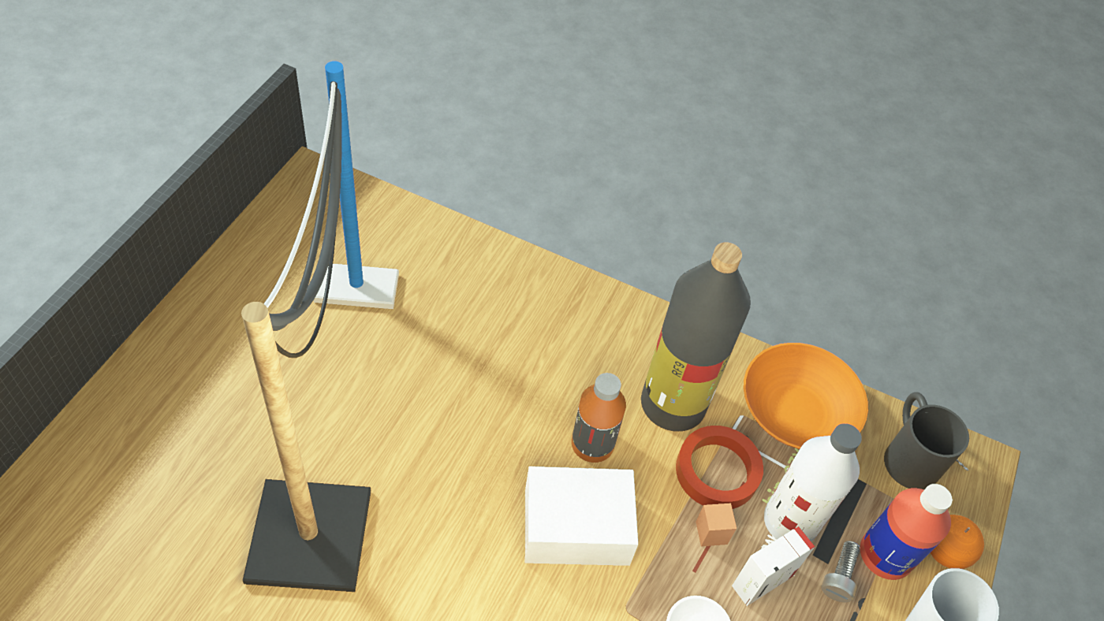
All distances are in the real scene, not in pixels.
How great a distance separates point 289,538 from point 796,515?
58.3cm

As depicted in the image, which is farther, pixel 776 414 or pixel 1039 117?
pixel 1039 117

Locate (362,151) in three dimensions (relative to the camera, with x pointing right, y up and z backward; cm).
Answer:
(-49.2, 41.2, -265.4)

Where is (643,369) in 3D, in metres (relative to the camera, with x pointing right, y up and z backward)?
(0.122, -0.080, -1.370)

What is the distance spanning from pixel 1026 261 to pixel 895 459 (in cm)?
159.8

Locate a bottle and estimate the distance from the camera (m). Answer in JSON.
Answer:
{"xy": [814, 483], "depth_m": 1.120}

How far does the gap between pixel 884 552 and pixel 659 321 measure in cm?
42.4

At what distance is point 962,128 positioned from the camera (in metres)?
2.922

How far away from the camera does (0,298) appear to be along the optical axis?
2291mm

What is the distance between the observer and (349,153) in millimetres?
1188

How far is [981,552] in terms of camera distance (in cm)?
120.9

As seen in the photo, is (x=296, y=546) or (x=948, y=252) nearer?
(x=296, y=546)

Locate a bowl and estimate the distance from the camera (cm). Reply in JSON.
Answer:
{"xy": [803, 393], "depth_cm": 136.4}

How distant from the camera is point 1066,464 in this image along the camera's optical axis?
228.9cm

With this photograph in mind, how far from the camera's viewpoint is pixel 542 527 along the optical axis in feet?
3.791

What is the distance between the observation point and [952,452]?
1284mm

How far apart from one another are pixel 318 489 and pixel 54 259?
4.874ft

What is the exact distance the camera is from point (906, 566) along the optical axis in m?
1.189

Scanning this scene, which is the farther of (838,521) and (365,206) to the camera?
(365,206)
